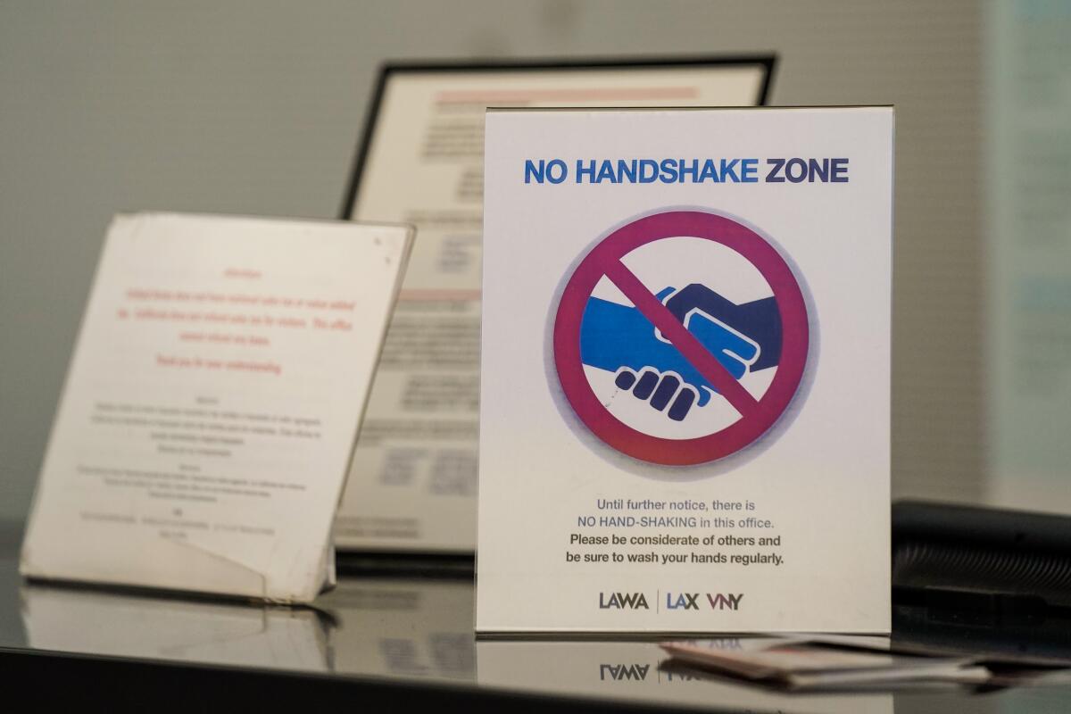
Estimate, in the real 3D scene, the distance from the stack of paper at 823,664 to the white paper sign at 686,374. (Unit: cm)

18.7 centimeters

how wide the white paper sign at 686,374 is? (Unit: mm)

218 millimeters

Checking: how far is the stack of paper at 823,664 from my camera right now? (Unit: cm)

78.2 centimeters

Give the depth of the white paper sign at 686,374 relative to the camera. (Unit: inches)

35.4 inches

